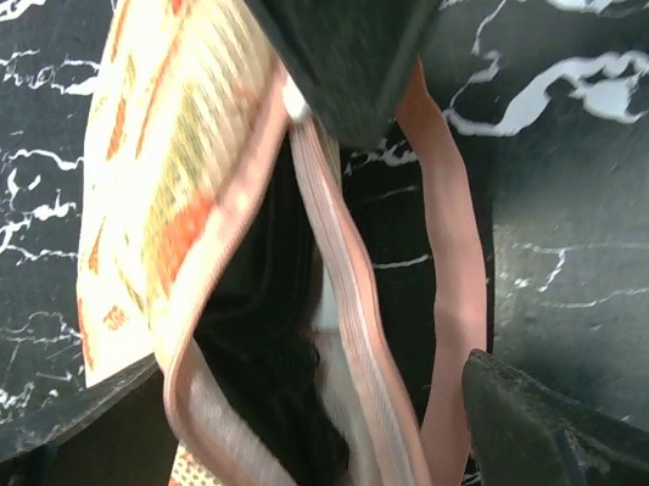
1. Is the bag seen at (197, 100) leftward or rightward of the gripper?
Left.
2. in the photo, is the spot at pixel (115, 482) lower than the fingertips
Yes.
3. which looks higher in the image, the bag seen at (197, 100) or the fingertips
The bag seen at (197, 100).
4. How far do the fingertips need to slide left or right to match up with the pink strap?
Right 49 millimetres.
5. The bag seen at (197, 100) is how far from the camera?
About 117 millimetres.
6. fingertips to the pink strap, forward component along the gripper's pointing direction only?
About 40 millimetres.
